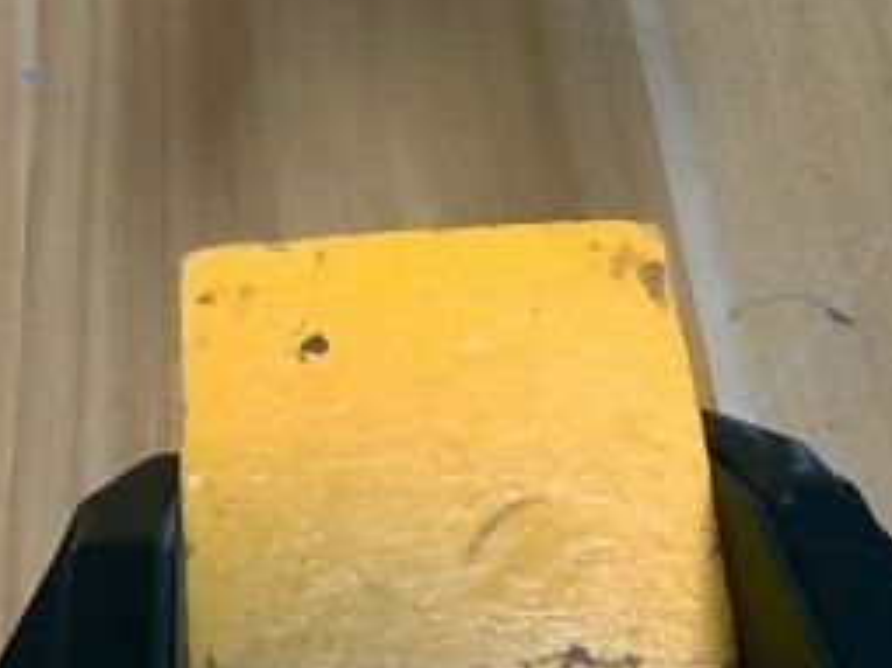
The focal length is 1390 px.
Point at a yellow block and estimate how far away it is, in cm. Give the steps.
Pixel: (449, 540)
Edges: (182, 517), (709, 487)
Size in the image = √((709 − 182)² + (517 − 487)²) = 528 px
True size ≈ 3.9 cm
Depth = focal length × true size ÷ size in the image = 1390 × 3.9 ÷ 528 = 10.3 cm
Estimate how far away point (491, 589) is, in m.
0.099
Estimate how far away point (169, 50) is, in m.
0.321
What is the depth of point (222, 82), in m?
0.314
